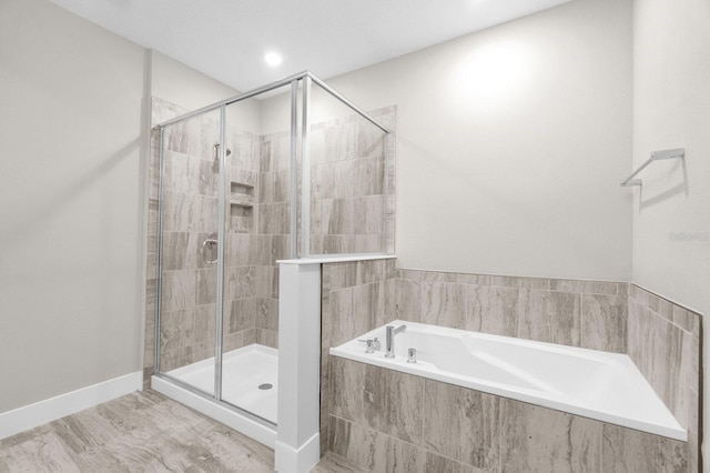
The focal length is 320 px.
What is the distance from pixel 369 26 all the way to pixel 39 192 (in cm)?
238

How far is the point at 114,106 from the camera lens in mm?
2359

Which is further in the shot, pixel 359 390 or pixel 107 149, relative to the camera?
pixel 107 149

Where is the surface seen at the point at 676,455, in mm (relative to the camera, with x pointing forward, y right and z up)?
(1050, 1044, -712)

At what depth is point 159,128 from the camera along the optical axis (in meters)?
2.57

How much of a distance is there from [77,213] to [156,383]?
4.43 ft

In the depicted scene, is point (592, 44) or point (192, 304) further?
point (192, 304)

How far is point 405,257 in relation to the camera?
2549mm

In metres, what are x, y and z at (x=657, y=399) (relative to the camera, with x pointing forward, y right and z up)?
(1.30, 1.21, -0.65)

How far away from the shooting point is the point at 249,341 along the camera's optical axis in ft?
8.33

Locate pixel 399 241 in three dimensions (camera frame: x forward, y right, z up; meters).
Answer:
(2.58, 0.36, -0.04)

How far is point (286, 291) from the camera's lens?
1.66 m

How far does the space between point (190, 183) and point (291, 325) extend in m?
1.54

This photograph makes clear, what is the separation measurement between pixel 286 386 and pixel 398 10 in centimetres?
235

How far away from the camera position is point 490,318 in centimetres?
217

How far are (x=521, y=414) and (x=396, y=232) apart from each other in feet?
5.06

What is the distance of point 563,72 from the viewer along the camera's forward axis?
6.57 feet

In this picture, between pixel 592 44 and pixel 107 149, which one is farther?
pixel 107 149

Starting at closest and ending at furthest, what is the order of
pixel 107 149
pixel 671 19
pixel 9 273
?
pixel 671 19
pixel 9 273
pixel 107 149

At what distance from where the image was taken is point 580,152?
1.94m

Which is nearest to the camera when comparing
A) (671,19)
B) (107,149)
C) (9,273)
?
(671,19)

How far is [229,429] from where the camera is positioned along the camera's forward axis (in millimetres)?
1984

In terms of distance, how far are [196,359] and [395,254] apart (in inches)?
67.4
